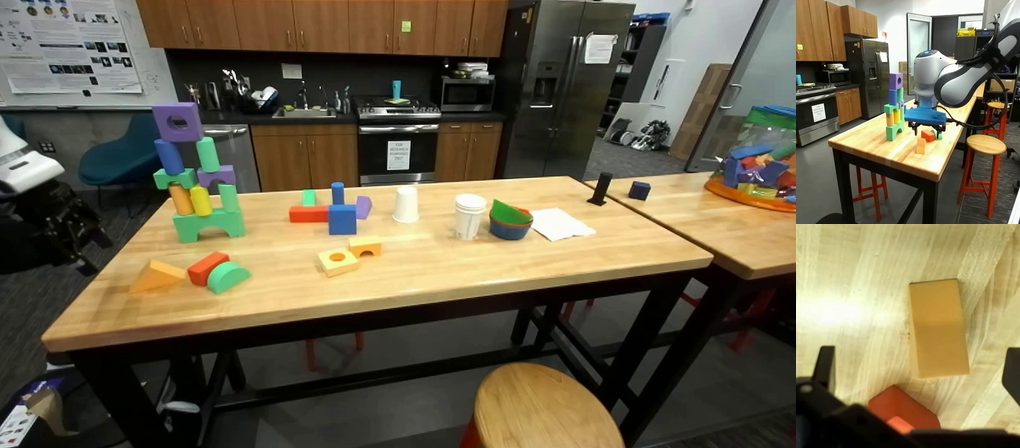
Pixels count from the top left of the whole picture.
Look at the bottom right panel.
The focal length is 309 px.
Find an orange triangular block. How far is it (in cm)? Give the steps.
Position in the image: (942, 331)
Edge pixels: (931, 281), (941, 377)
Span in the image = √((941 − 931)² + (377 − 281)²) = 97 px
True span ≈ 7.3 cm
Depth = focal length × true span / span in the image = 309 × 7.3 / 97 = 23.3 cm
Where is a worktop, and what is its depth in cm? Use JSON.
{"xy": [864, 235], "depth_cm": 22.0}
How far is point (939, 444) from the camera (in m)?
0.088
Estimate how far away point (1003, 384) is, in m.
0.161
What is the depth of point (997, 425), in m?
0.354
